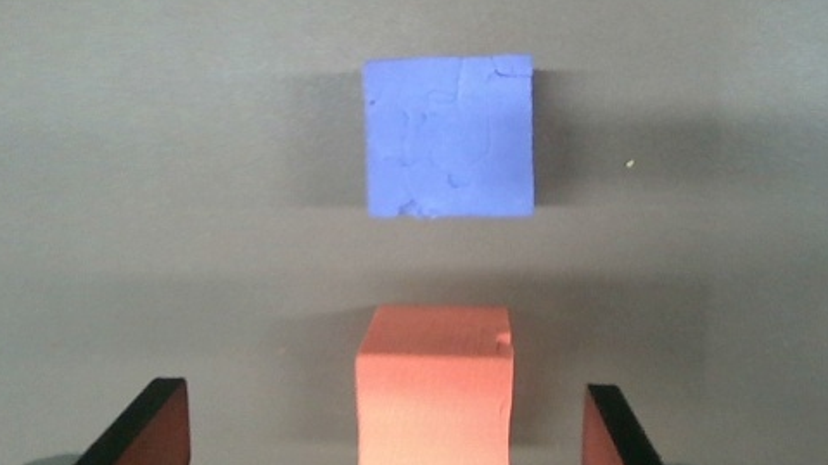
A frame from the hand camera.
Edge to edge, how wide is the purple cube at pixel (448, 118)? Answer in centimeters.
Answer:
Close to 6.0 centimeters.
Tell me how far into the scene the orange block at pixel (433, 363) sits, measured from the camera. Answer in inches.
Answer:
10.0 inches, roughly.
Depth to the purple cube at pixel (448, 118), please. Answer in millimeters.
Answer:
Close to 244 millimeters.
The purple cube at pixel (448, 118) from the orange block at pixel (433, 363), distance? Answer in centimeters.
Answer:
9.3 centimeters
